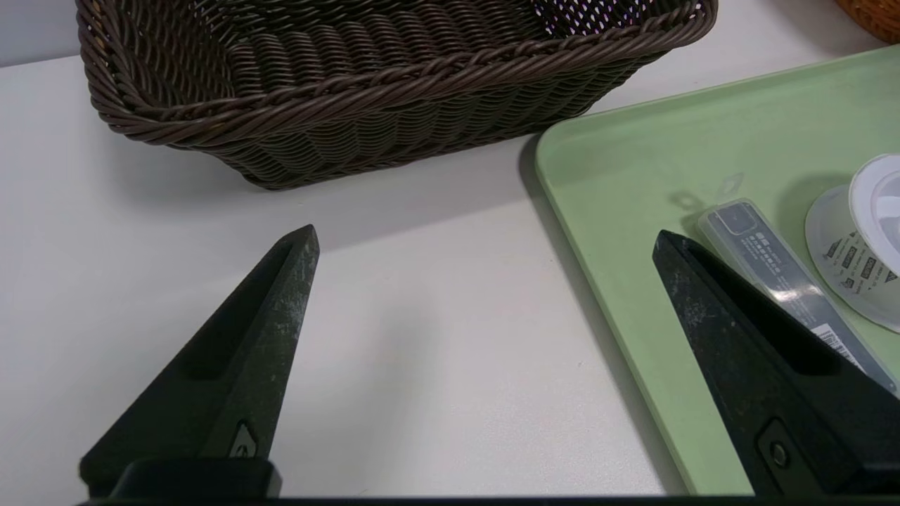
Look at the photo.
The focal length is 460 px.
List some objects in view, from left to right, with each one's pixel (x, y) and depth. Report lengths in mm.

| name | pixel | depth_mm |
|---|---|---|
| dark brown wicker basket | [286, 93] | 188 |
| green tray | [613, 180] | 293 |
| clear plastic box | [740, 234] | 262 |
| white plastic cup | [853, 230] | 250 |

